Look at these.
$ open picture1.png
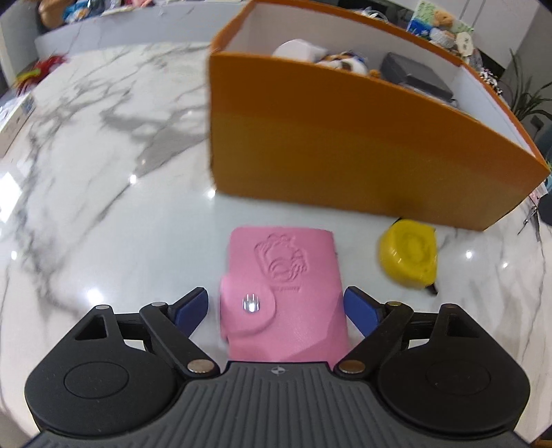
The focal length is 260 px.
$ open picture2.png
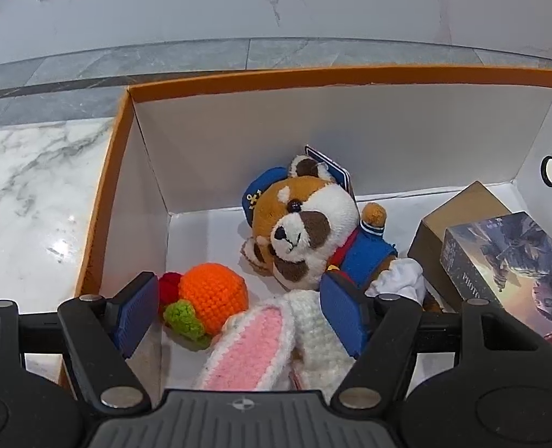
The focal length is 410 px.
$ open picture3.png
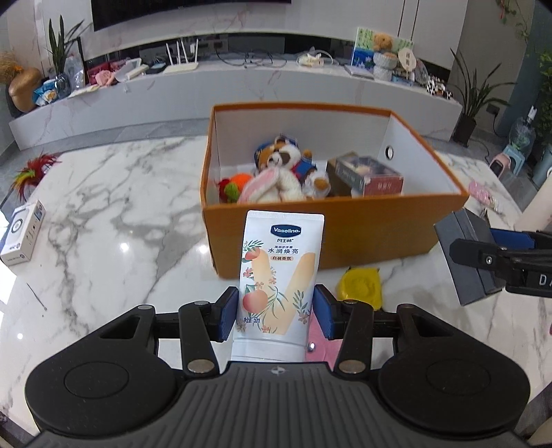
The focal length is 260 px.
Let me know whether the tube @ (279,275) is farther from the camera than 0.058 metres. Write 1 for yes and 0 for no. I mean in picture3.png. 1
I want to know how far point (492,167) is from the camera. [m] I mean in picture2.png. 0.287
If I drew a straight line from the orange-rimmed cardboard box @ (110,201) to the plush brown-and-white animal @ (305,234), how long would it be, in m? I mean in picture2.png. 0.101
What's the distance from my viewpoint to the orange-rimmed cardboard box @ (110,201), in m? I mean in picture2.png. 0.171
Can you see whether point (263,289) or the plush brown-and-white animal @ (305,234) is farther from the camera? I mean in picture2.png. point (263,289)
